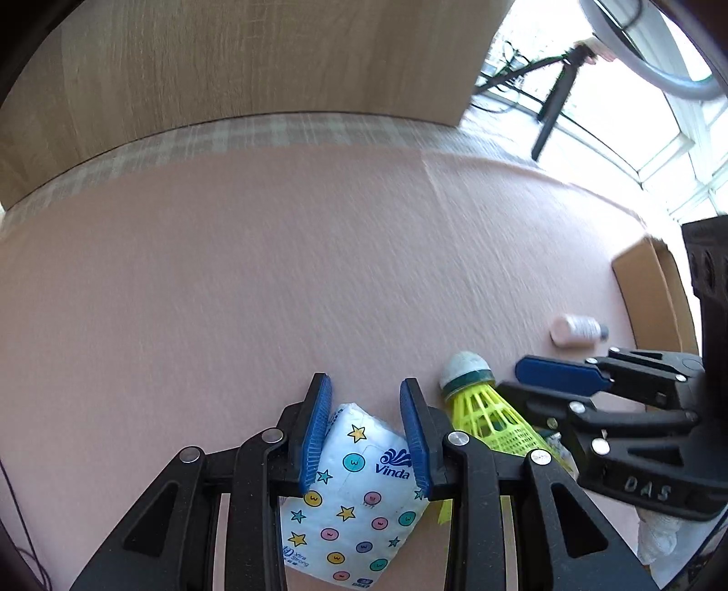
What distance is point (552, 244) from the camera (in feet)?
0.665

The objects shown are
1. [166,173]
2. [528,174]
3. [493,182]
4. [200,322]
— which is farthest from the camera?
[528,174]

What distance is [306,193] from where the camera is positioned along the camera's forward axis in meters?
0.158

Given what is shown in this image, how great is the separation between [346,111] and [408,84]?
2.39 inches

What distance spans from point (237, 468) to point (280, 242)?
0.115m

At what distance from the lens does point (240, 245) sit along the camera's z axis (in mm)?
137

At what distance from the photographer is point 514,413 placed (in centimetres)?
10.3

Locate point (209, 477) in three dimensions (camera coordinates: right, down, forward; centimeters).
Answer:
(-4.6, 4.9, 6.1)

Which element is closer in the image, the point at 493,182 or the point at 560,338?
the point at 560,338

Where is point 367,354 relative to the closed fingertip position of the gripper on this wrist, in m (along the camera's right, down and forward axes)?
(0.001, -0.013, 0.004)

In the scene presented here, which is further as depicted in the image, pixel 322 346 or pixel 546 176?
pixel 546 176

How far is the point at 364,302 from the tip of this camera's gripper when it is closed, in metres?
0.041

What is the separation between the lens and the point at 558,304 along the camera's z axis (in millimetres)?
180

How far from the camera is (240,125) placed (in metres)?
0.169

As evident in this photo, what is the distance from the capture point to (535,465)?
6.0cm

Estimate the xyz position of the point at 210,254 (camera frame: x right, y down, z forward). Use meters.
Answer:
(-0.083, -0.030, 0.132)

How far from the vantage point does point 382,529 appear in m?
0.084

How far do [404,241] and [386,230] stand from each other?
0.012 meters

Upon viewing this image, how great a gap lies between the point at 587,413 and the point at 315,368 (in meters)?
0.122

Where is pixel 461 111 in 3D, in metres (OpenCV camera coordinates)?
(0.094, -0.197, 0.214)

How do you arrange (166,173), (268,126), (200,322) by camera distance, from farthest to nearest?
(268,126)
(166,173)
(200,322)

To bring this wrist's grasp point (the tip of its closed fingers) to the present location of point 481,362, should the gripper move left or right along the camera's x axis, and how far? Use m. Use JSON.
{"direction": "right", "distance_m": 0.056}

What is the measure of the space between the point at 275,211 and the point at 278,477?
0.448ft

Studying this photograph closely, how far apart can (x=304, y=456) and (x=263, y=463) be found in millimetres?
13

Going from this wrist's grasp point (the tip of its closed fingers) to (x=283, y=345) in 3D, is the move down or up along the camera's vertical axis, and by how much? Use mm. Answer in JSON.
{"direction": "up", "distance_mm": 19}

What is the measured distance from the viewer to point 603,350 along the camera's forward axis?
18.2cm

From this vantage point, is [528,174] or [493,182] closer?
[493,182]
